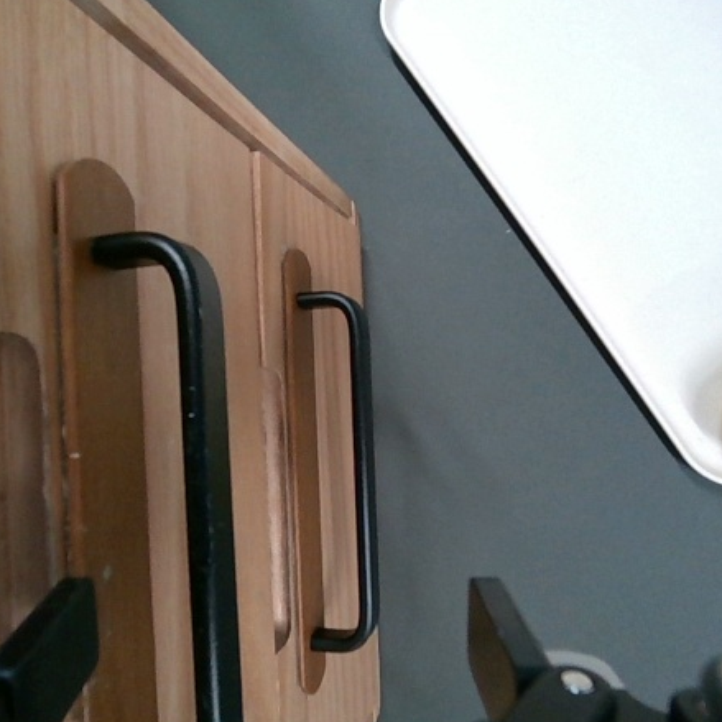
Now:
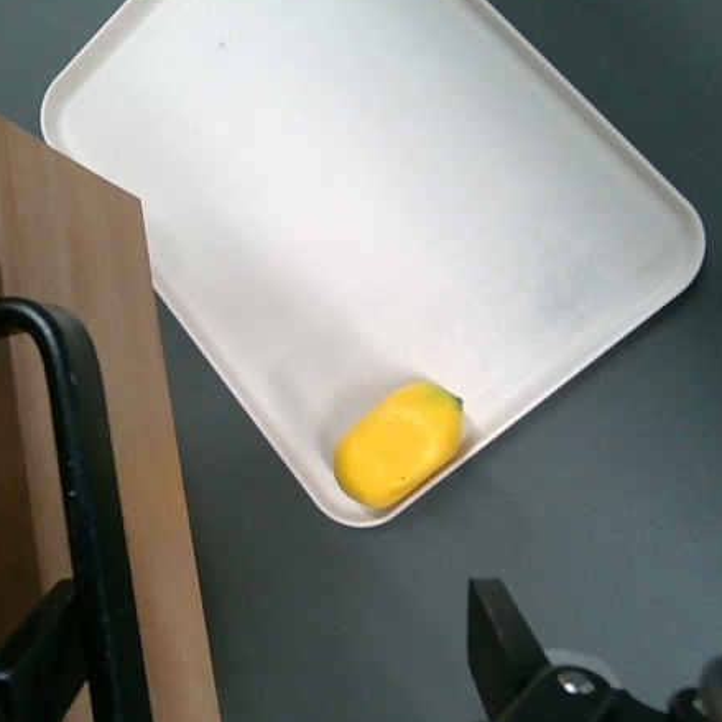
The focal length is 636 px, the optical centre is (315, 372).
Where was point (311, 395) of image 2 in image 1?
[683, 338]
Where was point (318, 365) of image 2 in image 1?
[696, 306]
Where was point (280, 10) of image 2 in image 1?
out of view
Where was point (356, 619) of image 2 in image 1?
[704, 584]
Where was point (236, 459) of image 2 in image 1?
[576, 399]
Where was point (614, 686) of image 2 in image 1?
on the gripper
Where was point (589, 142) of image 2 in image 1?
out of view
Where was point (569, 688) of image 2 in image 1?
on the gripper
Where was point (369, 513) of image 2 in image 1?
out of view
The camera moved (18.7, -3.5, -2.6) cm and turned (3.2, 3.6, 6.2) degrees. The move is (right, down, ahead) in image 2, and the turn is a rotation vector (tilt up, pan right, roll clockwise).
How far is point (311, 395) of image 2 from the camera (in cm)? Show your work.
Match in image 1: (683, 338)
Lens distortion: small
With the camera's turn undone = (683, 338) rotated by (-3.2, -3.6, -6.2) degrees = (627, 338)
Shift in x = 627 - 311 = 316 px
Pixels from centre = 627 - 315 = 312 px
Depth = (focal length * move right - pixels from centre * move ahead) / shift = (636 * 18.7 - 312 * (-2.6)) / 316 = (11893.2 - (-811.2)) / 316 = 12704.4 / 316 = 40.2 cm
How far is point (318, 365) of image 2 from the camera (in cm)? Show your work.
Match in image 1: (696, 306)
Lens distortion: small
With the camera's turn undone = (696, 306) rotated by (-3.2, -3.6, -6.2) degrees = (635, 306)
Shift in x = 635 - 318 = 317 px
Pixels from centre = 635 - 315 = 320 px
Depth = (focal length * move right - pixels from centre * move ahead) / shift = (636 * 18.7 - 320 * (-2.6)) / 317 = (11893.2 - (-832)) / 317 = 12725.2 / 317 = 40.1 cm
